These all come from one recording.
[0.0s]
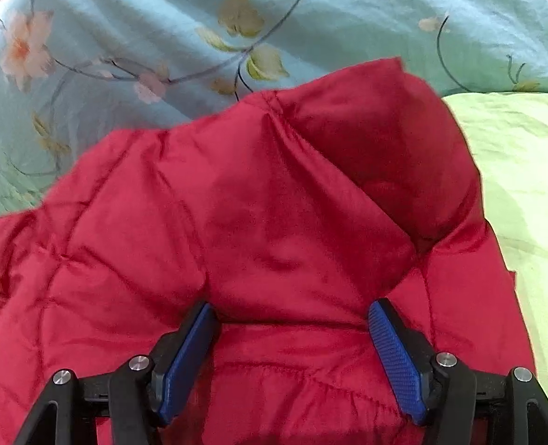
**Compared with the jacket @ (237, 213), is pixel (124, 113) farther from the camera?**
Yes

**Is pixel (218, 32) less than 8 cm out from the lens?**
No

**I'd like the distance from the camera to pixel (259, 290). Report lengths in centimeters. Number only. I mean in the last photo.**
11.3

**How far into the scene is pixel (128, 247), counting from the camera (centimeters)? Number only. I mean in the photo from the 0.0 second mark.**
11.8

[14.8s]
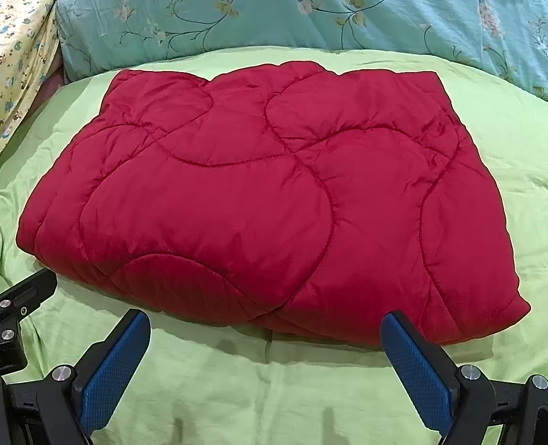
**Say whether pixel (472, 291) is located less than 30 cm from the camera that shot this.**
Yes

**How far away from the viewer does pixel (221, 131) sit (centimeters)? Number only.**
24.6

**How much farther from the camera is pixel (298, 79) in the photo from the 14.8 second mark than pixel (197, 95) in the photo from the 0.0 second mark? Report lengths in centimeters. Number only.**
7.1

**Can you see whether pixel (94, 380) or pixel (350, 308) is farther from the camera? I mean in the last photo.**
pixel (350, 308)

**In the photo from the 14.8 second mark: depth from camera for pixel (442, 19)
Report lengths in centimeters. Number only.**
41.7

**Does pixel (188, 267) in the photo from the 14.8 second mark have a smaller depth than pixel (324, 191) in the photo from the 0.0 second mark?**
No

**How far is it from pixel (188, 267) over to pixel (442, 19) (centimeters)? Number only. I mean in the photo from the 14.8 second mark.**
65.7

